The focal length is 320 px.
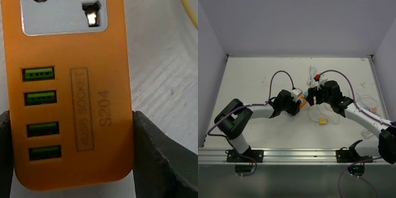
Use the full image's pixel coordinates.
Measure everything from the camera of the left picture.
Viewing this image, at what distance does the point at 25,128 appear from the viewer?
0.416 ft

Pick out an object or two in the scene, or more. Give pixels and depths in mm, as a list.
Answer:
- orange socket strip (110, 102): 131 mm

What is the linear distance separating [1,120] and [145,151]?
5.9 centimetres

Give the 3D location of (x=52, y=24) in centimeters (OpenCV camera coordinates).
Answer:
(-1.8, -2.9, 12.3)

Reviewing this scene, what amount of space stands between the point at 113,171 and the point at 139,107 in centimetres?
4.2

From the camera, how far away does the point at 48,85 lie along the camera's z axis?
0.413ft

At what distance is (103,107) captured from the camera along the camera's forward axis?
131mm

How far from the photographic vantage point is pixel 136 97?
164mm

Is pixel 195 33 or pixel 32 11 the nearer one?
pixel 32 11

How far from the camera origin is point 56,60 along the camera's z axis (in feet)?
0.411

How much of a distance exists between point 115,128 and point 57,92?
0.028 metres

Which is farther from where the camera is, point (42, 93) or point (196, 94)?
point (196, 94)

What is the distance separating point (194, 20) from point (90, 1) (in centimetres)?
6.7

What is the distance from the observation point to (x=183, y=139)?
0.171 m

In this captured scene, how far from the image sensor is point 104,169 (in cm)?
13.4

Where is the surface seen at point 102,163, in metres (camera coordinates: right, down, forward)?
(0.001, 0.026, 0.133)

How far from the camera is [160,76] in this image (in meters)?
0.165
